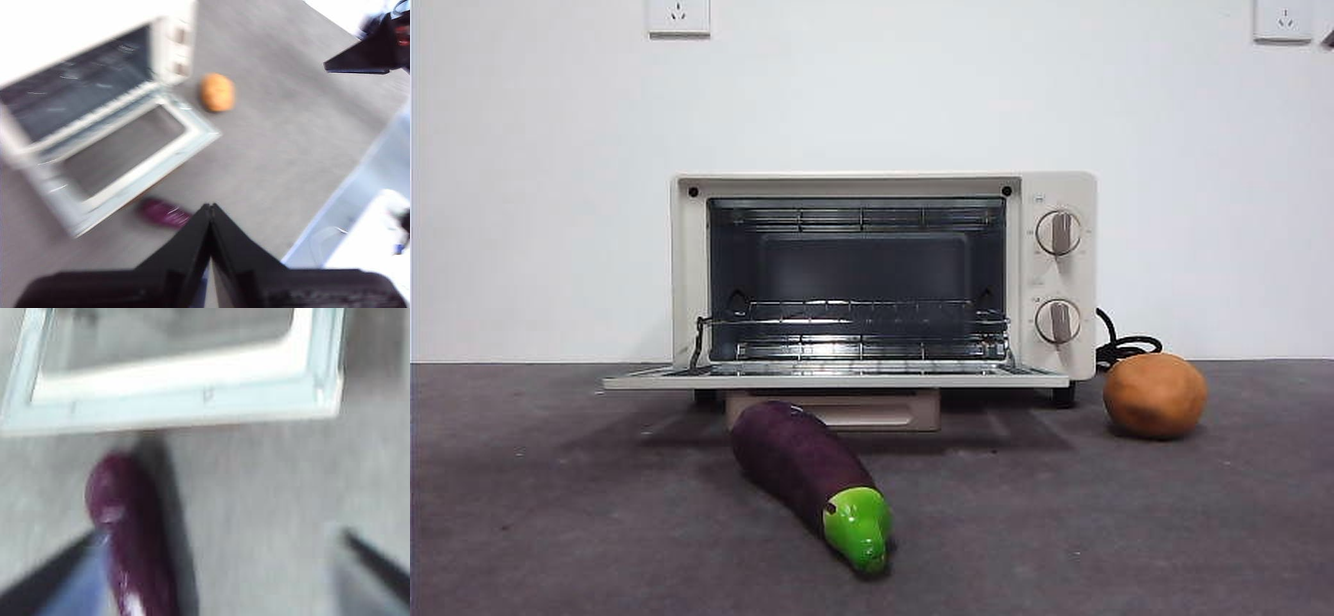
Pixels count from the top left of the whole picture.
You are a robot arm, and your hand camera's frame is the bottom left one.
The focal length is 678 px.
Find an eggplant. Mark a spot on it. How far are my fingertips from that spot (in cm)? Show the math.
Where the fingertips would meet: at (227, 543), depth: about 13.4 cm
Eggplant: at (137, 580), depth: about 42.1 cm
Ahead = object depth - fingertip depth = 42.1 - 13.4 = 28.7 cm
Right of the fingertips: about -5.6 cm
Down from the fingertips: about 7.9 cm
Total distance = sqrt(ahead^2 + right^2 + down^2) = sqrt(28.7^2 + (-5.6)^2 + 7.9^2) = 30.3 cm
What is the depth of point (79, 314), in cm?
57.4
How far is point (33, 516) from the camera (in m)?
0.542
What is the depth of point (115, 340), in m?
0.538
